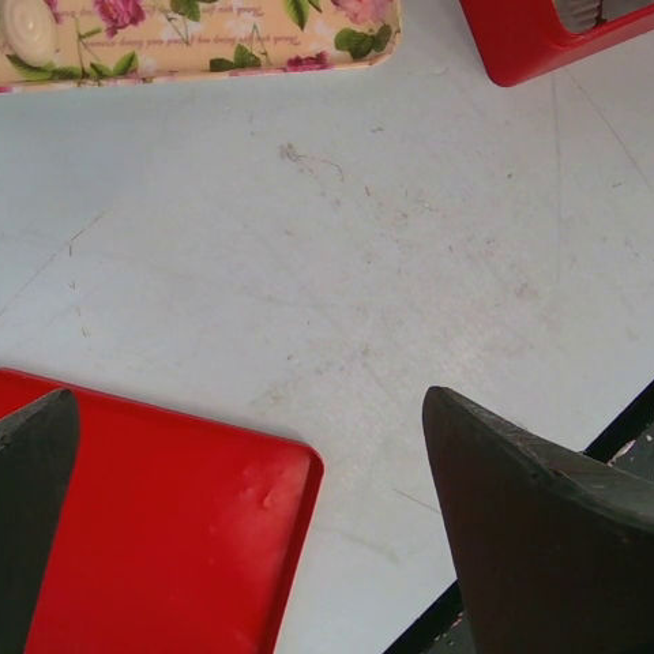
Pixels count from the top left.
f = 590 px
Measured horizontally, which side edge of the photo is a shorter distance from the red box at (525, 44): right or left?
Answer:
Right
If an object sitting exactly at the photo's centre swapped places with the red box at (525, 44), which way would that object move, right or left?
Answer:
Right
